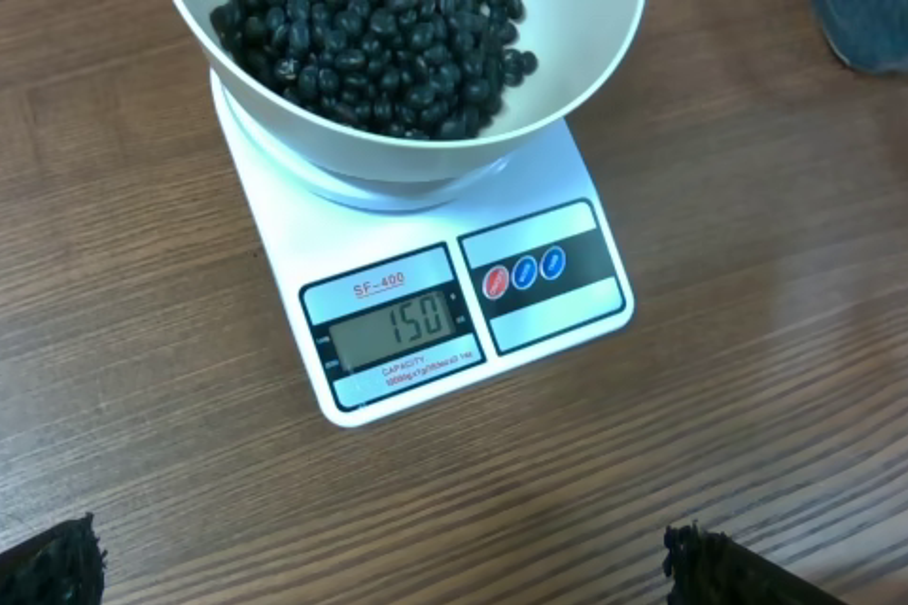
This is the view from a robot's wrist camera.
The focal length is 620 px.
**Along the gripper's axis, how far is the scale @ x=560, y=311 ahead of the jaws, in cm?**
18.3 centimeters

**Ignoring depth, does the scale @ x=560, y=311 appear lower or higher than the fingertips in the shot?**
higher

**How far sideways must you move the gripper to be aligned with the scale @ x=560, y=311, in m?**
0.072 meters right

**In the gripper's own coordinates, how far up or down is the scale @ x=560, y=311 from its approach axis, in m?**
0.037 meters down

